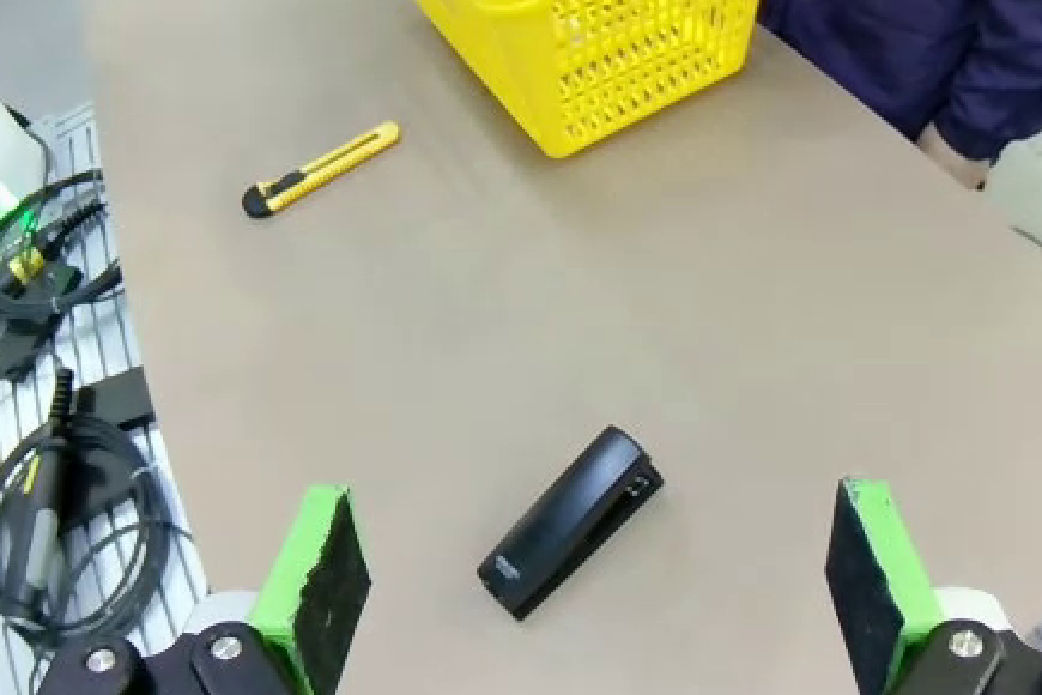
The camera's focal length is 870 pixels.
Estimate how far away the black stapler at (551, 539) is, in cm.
47.4
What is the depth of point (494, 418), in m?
0.54
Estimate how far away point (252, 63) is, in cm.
82.4
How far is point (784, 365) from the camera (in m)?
0.54
